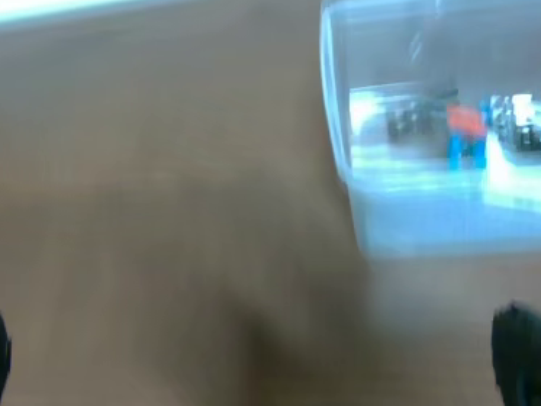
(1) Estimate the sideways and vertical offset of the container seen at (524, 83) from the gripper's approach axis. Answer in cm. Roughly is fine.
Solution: Right: 23 cm, down: 4 cm.
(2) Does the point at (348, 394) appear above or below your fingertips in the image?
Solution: Below.
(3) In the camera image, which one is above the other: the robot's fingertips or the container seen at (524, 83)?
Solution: The container seen at (524, 83).
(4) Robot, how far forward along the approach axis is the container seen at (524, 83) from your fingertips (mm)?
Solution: Roughly 332 mm.
